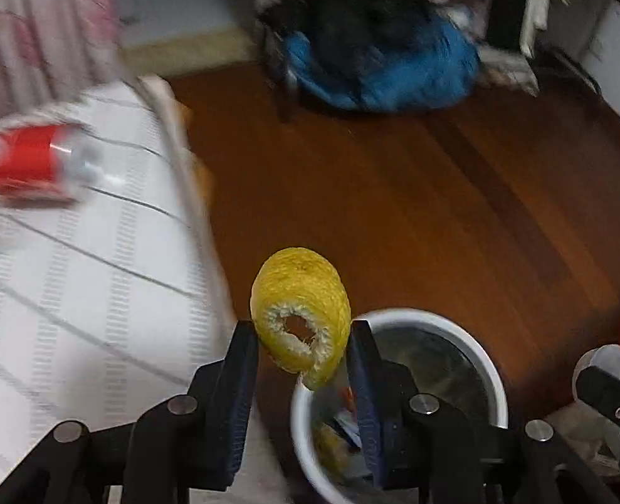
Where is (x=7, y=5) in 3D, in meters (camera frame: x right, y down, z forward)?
(-0.701, -0.558, 0.533)

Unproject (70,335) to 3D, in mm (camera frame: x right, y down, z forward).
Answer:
(-165, 60, 223)

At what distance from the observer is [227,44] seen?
1.220 metres

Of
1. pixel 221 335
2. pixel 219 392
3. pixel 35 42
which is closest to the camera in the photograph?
pixel 219 392

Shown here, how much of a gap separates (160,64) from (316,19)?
60.1 cm

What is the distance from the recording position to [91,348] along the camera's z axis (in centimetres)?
22.2

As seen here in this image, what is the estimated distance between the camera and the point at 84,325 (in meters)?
0.229

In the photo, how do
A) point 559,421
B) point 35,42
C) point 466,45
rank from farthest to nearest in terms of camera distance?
point 466,45, point 35,42, point 559,421

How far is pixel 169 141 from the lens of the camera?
35.0cm

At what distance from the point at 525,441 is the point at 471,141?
1.128 metres

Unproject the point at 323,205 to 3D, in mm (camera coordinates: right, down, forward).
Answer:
(31, -103, 858)

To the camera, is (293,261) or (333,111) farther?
(333,111)

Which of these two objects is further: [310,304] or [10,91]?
[10,91]

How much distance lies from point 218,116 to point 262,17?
342 mm

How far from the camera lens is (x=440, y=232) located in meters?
0.847

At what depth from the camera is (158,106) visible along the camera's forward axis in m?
0.365

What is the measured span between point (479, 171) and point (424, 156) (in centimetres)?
16.6

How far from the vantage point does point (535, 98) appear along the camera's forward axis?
4.099ft

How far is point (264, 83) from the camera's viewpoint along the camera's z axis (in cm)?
109.7

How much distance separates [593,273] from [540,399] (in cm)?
41.4

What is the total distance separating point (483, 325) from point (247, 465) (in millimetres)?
663

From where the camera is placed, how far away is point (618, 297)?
0.791 metres

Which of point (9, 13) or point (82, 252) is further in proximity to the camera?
point (9, 13)
